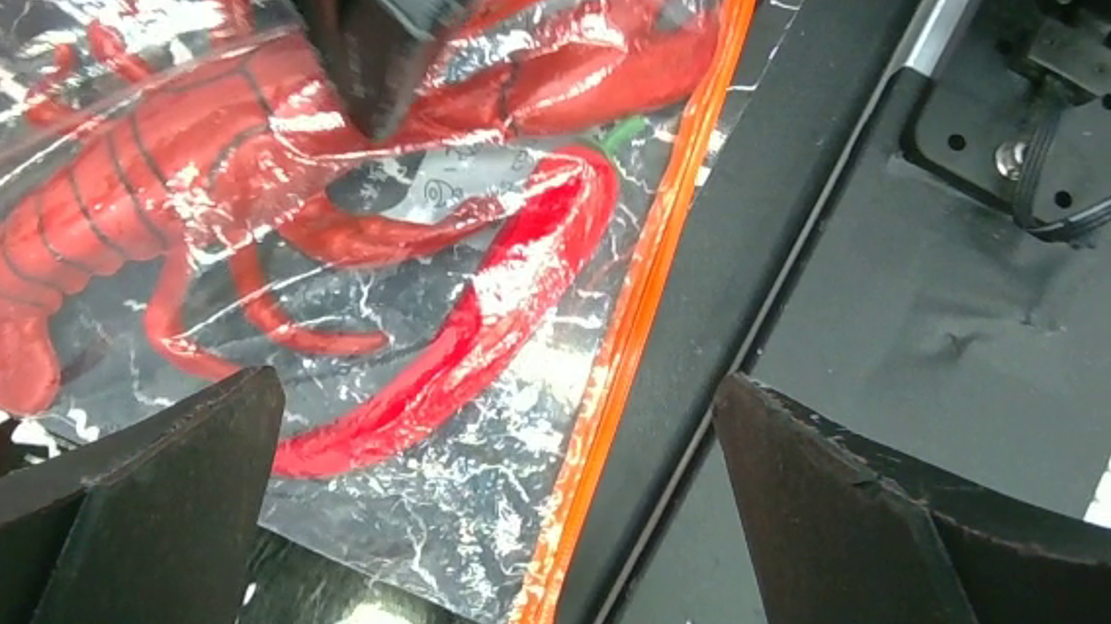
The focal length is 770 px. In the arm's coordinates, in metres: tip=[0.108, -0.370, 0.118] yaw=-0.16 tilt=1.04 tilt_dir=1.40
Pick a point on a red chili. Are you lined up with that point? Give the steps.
Red chili: pixel (542, 247)
Where the gripper would land if lowered straight down: (498, 413)
Offset right in the image ~ 0.014 m
Offset up in the image ~ 0.056 m
Image right, in the arm's axes = (cos(yaw), sin(yaw)) = (cos(-0.16), sin(-0.16)) = (0.987, -0.159)
Image up, in the arm's axes = (-sin(yaw), cos(yaw)) = (0.159, 0.987)
Move = offset right * image right + offset up * image up = 0.014 * (0.987, -0.159) + 0.056 * (0.159, 0.987) = (0.023, 0.053) m
New position = tip + move = (0.108, -0.370) + (0.023, 0.053) = (0.131, -0.317) m
Length of the move = sqrt(0.023**2 + 0.053**2) = 0.058 m
Lined up (within 0.02 m)? 0.058 >= 0.02, so no
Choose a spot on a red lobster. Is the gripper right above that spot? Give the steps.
Red lobster: pixel (225, 149)
Where the gripper would land if lowered straight down: (498, 413)
Offset right in the image ~ -0.094 m
Offset up in the image ~ 0.087 m
Image right, in the arm's axes = (cos(yaw), sin(yaw)) = (cos(-0.16), sin(-0.16)) = (0.987, -0.159)
Image up, in the arm's axes = (-sin(yaw), cos(yaw)) = (0.159, 0.987)
Move = offset right * image right + offset up * image up = -0.094 * (0.987, -0.159) + 0.087 * (0.159, 0.987) = (-0.079, 0.101) m
New position = tip + move = (0.108, -0.370) + (-0.079, 0.101) = (0.029, -0.269) m
Length of the move = sqrt((-0.079)**2 + 0.101**2) = 0.128 m
Lined up (within 0.02 m)? 0.128 >= 0.02, so no
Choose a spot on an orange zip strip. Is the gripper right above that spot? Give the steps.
Orange zip strip: pixel (621, 351)
Where the gripper would land if lowered straight down: (498, 413)
Offset right in the image ~ 0.041 m
Offset up in the image ~ 0.022 m
Image right, in the arm's axes = (cos(yaw), sin(yaw)) = (cos(-0.16), sin(-0.16)) = (0.987, -0.159)
Image up, in the arm's axes = (-sin(yaw), cos(yaw)) = (0.159, 0.987)
Move = offset right * image right + offset up * image up = 0.041 * (0.987, -0.159) + 0.022 * (0.159, 0.987) = (0.044, 0.015) m
New position = tip + move = (0.108, -0.370) + (0.044, 0.015) = (0.152, -0.355) m
Length of the move = sqrt(0.044**2 + 0.015**2) = 0.046 m
Lined up (within 0.02 m)? 0.046 >= 0.02, so no
